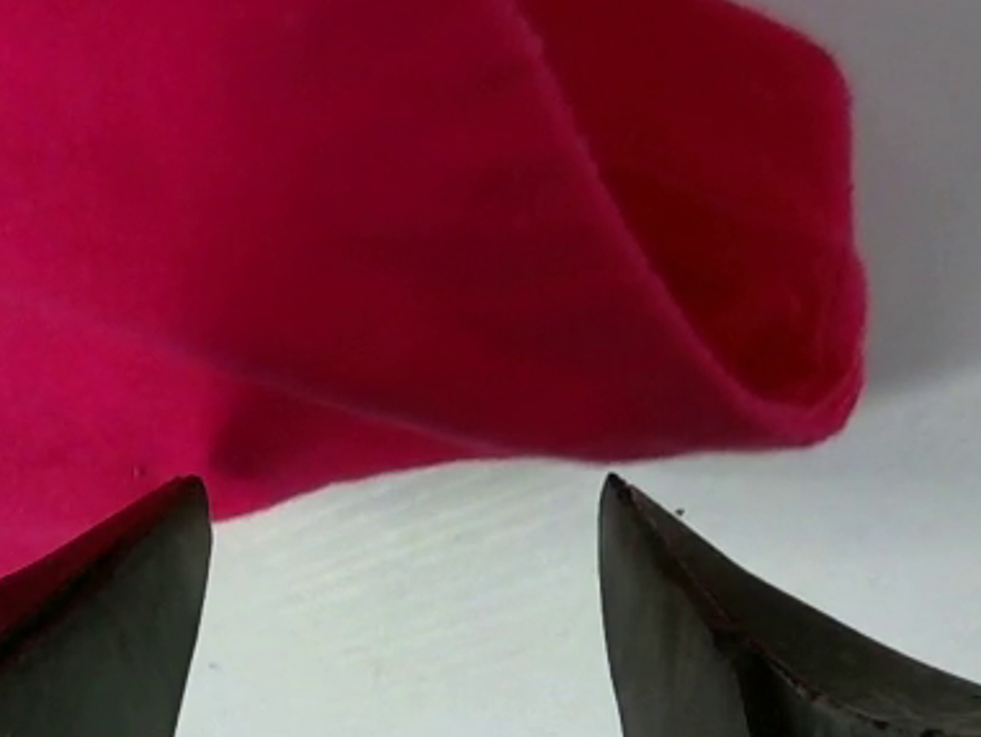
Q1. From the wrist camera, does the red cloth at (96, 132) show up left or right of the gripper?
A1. Going by the photo, left.

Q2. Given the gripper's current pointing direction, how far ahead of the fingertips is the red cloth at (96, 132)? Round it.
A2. Roughly 1 in ahead of the tips.

